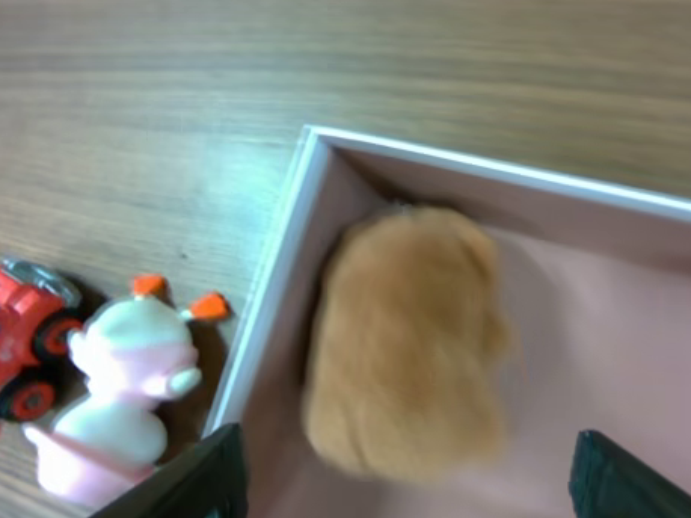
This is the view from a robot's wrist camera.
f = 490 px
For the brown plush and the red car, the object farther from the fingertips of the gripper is the red car.
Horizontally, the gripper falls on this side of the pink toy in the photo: right
